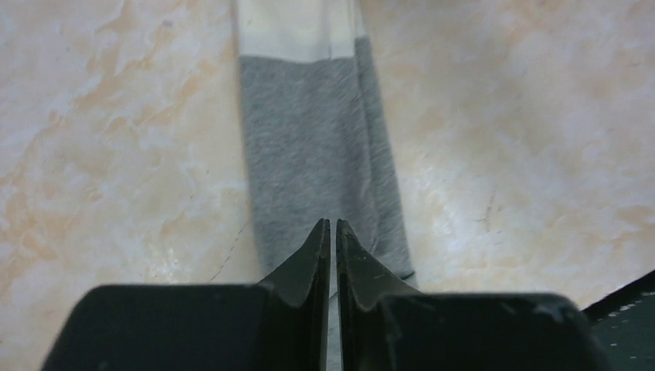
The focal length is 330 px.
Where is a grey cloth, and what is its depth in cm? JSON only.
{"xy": [321, 173], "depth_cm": 21.0}
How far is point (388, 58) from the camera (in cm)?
21.7
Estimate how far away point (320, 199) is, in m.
0.206
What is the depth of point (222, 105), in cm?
20.8
